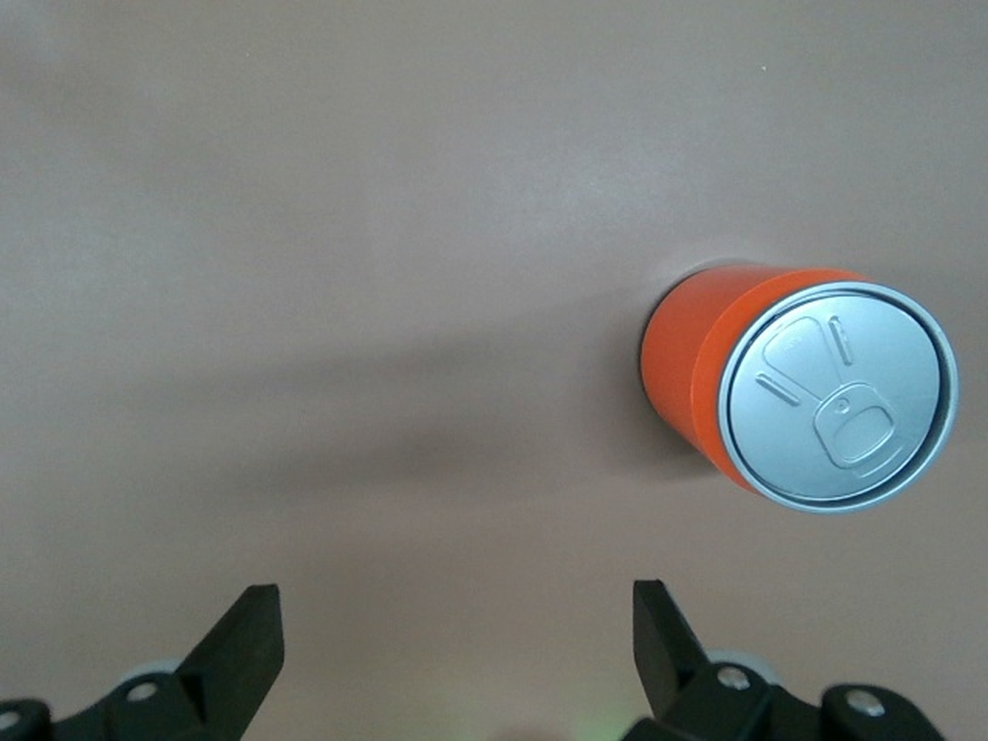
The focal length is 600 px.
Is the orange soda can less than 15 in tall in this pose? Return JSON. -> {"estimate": true}
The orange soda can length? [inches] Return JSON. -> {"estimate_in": 9.8}
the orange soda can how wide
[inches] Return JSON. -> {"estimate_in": 6.4}
